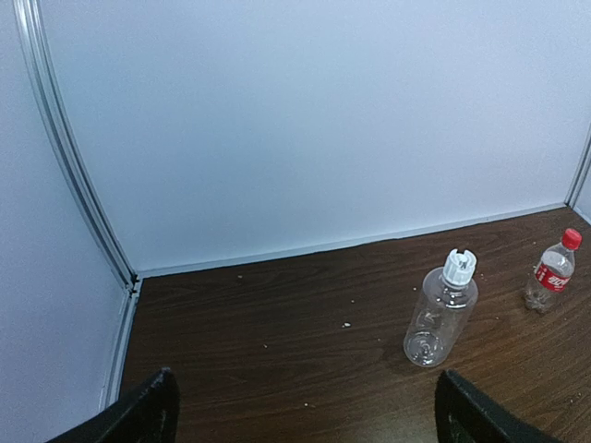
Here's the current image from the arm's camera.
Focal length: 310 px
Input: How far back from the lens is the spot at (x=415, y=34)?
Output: 40.9 cm
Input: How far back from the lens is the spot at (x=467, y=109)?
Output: 50.0 cm
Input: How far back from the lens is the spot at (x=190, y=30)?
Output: 36.0 cm
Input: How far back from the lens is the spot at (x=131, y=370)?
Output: 40.0 cm
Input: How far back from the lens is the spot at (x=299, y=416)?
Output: 34.7 cm
